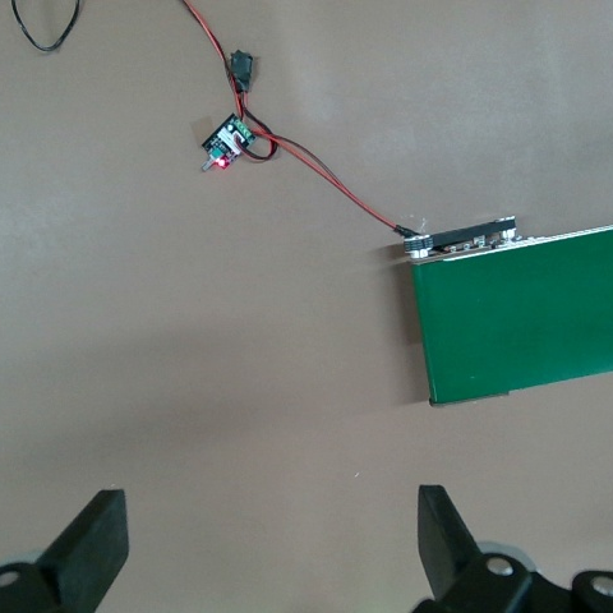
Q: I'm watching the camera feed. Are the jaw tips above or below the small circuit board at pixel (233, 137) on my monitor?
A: below
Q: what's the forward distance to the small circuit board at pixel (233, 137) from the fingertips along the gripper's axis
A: 15.1 inches
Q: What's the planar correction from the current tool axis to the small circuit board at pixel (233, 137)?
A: left 2.7 inches, up 8.5 inches
